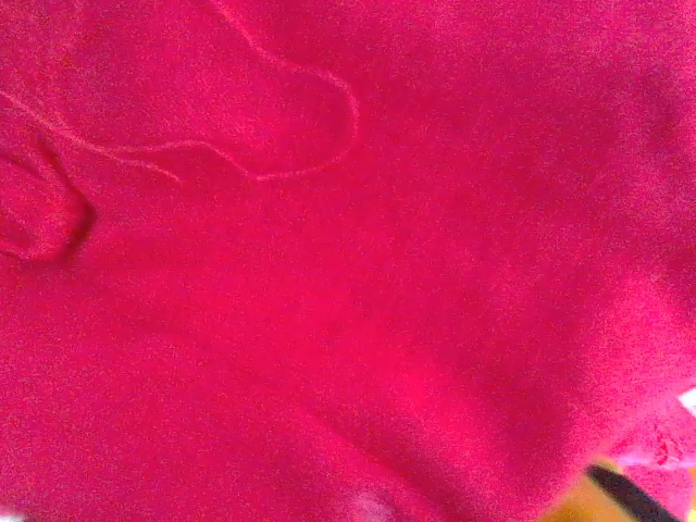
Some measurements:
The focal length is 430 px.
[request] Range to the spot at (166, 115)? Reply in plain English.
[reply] Approximately 8.7 centimeters.
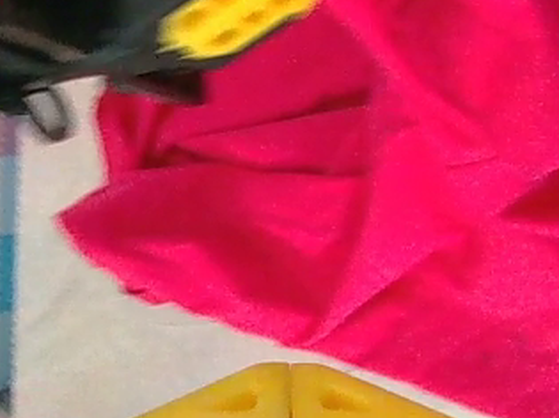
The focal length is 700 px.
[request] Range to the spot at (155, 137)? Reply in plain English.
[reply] Approximately 46.6 centimeters.
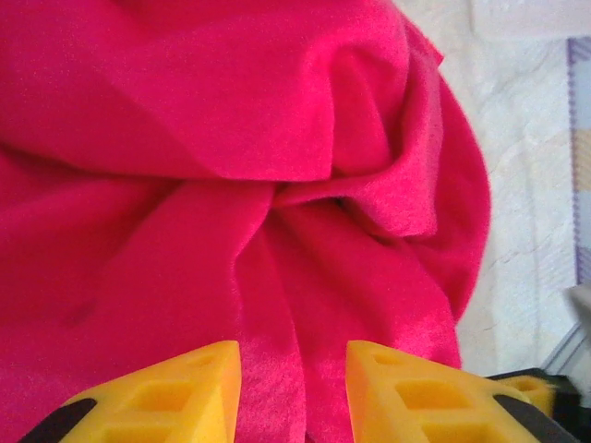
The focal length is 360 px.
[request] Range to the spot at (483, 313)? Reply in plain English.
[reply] Approximately 36.3 centimeters.
